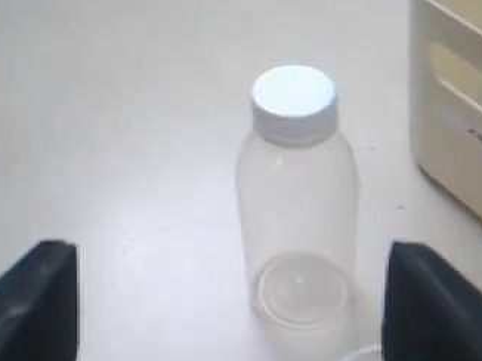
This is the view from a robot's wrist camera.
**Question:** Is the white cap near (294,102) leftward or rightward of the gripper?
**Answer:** right

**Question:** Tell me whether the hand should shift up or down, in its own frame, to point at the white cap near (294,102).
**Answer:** down

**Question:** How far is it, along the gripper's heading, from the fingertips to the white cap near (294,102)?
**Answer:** around 7.6 inches

